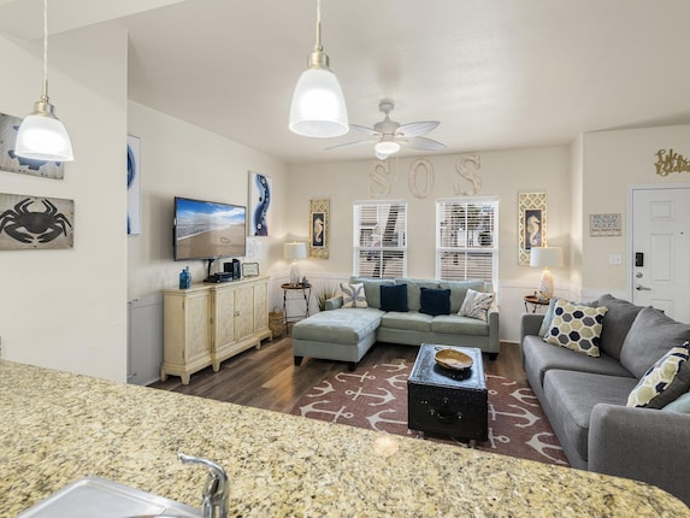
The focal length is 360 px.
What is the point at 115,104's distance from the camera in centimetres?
215

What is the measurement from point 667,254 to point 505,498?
4534 millimetres

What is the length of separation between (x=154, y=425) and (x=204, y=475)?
0.98 feet

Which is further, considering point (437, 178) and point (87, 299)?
point (437, 178)

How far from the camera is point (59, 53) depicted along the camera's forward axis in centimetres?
188

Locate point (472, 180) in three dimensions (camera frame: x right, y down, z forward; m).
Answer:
(1.84, -1.14, 5.07)

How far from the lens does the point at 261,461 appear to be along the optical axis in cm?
85

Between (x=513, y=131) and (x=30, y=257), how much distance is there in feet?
14.5

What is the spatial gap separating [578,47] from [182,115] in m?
3.55

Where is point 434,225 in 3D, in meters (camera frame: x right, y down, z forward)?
(1.34, -0.50, 5.30)

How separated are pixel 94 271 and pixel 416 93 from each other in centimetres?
270

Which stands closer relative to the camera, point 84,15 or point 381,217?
point 84,15

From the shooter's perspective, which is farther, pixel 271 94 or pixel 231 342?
pixel 231 342

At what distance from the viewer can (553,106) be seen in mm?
3295

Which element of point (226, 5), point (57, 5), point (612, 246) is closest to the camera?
point (57, 5)

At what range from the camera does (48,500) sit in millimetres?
742

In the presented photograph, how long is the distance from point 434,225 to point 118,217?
13.5 ft

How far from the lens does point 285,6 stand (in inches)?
78.3

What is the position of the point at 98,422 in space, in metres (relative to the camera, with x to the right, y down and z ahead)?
(-0.70, 0.47, 1.04)

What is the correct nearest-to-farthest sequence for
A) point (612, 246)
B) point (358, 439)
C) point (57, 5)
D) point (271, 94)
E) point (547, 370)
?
point (358, 439), point (57, 5), point (547, 370), point (271, 94), point (612, 246)

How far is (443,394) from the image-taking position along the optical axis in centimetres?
239

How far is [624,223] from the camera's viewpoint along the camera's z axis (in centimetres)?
393

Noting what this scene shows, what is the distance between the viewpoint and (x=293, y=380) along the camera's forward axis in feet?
11.7
